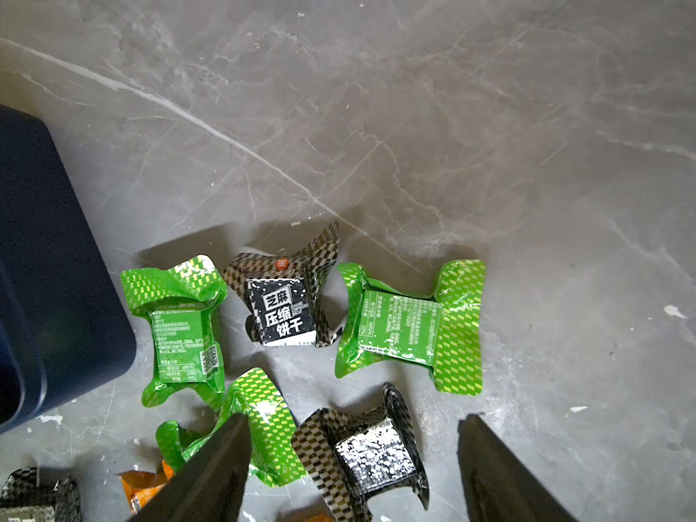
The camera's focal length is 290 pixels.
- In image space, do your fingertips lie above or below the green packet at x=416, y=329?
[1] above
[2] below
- [2]
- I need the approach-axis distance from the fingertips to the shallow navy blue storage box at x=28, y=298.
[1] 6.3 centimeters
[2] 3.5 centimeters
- [1]
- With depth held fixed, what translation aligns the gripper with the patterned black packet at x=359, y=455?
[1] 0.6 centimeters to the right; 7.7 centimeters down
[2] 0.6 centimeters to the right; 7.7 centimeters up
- [1]
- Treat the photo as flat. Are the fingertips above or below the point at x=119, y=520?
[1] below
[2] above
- [2]
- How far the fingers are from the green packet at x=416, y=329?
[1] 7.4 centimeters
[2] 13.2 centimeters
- [1]
